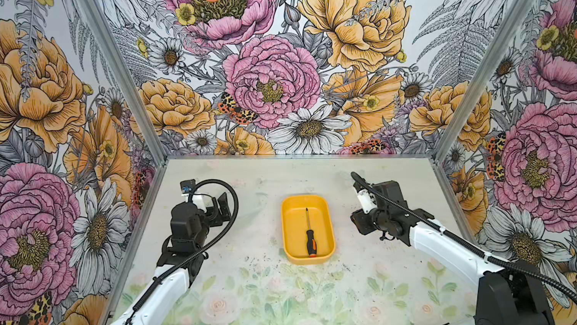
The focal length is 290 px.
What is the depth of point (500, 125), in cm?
92.3
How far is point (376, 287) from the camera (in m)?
0.887
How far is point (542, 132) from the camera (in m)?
0.773
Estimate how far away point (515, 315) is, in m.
0.437
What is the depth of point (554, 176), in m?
0.738
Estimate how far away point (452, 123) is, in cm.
112.5
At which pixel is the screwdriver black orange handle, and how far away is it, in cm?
(311, 249), 93.6 cm
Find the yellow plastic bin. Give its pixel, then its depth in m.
(296, 222), 1.044 m
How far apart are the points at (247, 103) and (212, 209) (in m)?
0.493
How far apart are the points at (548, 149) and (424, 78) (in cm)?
42.6
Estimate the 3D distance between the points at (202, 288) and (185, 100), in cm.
65.9
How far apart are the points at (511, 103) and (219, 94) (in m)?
0.943
